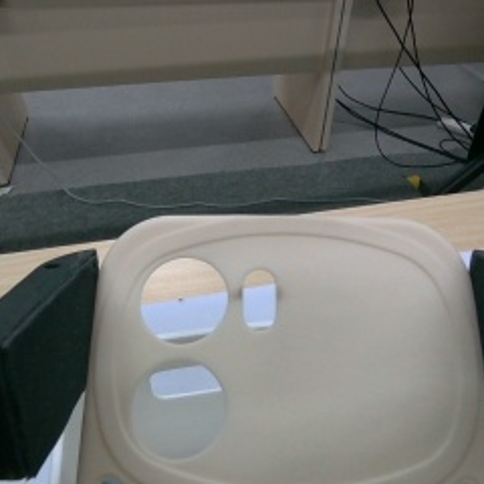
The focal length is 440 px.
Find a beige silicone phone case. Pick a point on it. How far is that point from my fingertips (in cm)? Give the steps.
Where the fingertips would meet: pixel (283, 271), depth ≈ 11.4 cm
Beige silicone phone case: pixel (347, 398), depth ≈ 8.8 cm
Forward = object depth − fingertip depth = 8.8 − 11.4 = -2.6 cm
Right of the fingertips ≈ 1.1 cm
Down from the fingertips ≈ 2.4 cm
Straight-line distance = √(forward² + right² + down²) = √((-2.6)² + 1.1² + 2.4²) = 3.7 cm
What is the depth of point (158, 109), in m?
2.05
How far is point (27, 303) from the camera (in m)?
0.07
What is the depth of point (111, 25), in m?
1.36
